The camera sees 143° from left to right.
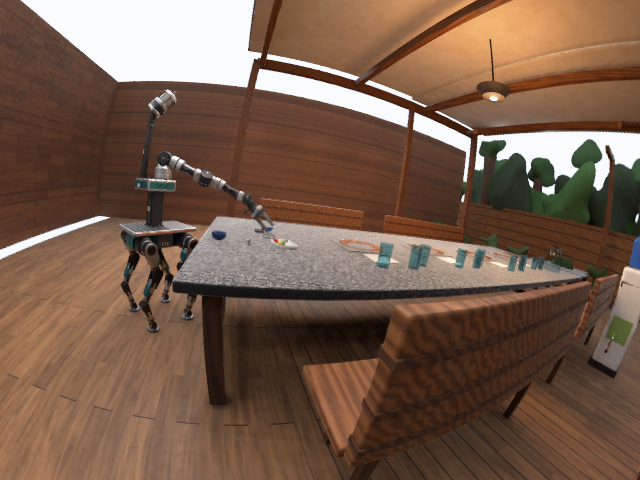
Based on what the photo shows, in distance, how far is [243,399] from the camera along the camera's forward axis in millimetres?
1180

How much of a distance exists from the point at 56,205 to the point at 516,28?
784.5cm

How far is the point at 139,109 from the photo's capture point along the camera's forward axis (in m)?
4.737

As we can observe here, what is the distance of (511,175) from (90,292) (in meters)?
9.899

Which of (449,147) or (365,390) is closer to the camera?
(365,390)

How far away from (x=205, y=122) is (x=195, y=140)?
505mm

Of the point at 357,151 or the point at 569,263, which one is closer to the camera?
the point at 569,263

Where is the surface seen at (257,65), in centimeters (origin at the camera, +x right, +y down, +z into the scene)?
(-108.6, -303.1, 365.9)

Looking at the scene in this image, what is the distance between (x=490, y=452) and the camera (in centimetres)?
82.0

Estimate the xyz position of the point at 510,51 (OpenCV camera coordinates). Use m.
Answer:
(2.589, -2.562, 2.122)

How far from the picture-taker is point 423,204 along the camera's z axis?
25.297 feet

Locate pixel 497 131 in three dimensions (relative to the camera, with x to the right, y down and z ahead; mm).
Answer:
(4016, -2455, 4481)

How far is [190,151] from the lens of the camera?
543.4 cm

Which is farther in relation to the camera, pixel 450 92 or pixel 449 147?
pixel 449 147

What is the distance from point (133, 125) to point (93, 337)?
5.891m

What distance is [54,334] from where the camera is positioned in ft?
3.399

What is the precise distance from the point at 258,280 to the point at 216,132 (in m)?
5.770

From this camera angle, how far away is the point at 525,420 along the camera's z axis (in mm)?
987

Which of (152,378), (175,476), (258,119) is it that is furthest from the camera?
(258,119)

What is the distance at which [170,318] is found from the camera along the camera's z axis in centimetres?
179.1

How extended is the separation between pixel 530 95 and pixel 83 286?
6767mm

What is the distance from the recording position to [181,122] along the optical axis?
204.38 inches

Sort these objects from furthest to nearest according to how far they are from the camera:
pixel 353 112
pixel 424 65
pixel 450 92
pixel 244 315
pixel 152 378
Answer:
pixel 353 112 → pixel 450 92 → pixel 424 65 → pixel 244 315 → pixel 152 378
